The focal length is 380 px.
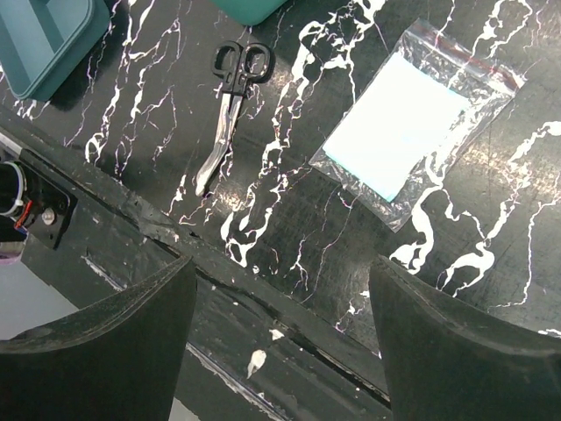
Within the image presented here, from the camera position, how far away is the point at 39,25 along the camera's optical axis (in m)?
0.459

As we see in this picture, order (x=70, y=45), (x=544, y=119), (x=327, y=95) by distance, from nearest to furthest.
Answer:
(x=544, y=119) → (x=327, y=95) → (x=70, y=45)

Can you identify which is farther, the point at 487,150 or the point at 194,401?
the point at 194,401

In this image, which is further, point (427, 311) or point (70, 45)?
point (70, 45)

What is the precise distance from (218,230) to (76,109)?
0.793 feet

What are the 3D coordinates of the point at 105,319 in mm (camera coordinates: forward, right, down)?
(84, -39, 24)

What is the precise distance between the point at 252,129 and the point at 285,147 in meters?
0.038

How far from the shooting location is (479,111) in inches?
10.16

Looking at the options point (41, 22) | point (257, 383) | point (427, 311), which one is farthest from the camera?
point (41, 22)

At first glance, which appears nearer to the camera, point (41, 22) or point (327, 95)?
point (327, 95)

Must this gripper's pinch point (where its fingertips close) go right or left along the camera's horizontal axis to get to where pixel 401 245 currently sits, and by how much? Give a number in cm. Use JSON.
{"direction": "right", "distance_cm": 9.0}

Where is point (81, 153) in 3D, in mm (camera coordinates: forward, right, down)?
(437, -228, -65)

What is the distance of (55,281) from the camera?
0.448 m

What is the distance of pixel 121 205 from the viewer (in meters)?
0.412

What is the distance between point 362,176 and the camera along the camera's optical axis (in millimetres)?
291

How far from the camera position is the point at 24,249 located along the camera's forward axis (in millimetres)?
475

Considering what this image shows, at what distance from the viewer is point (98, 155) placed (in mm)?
424

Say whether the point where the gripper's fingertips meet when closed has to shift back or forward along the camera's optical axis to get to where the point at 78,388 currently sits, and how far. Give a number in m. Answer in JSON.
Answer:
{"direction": "back", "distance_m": 0.084}

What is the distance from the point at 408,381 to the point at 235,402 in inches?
11.01

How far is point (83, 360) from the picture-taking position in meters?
0.067

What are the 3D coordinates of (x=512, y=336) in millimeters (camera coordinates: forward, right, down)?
(71, 44, 24)

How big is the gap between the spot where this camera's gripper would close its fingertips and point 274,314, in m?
0.193

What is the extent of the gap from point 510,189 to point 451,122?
0.061 metres

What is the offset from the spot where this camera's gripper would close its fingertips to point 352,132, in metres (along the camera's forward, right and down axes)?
(0.143, 0.055, -0.080)

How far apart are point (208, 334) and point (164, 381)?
0.258 meters

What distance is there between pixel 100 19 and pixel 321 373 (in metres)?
0.419

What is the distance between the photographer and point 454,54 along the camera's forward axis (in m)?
0.268
